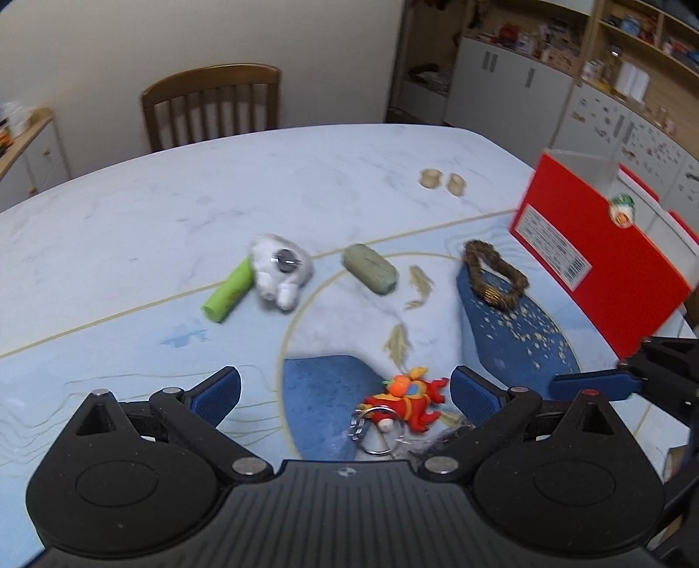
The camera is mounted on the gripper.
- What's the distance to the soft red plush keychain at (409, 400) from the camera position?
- About 189 millimeters.
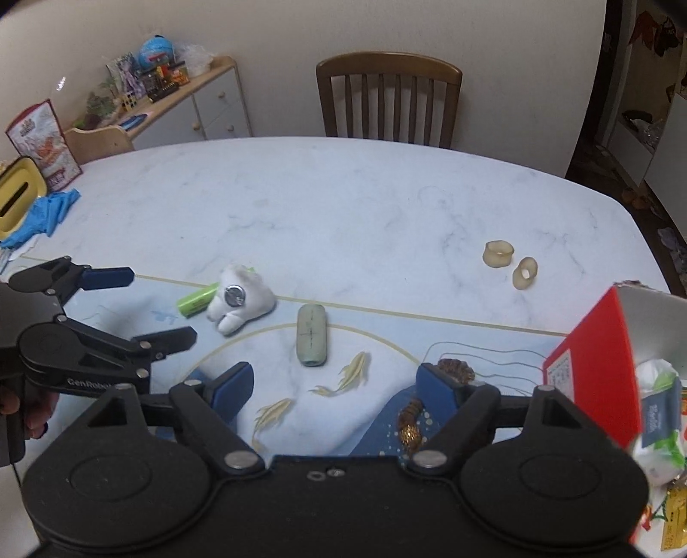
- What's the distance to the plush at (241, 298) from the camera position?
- About 258 millimeters.
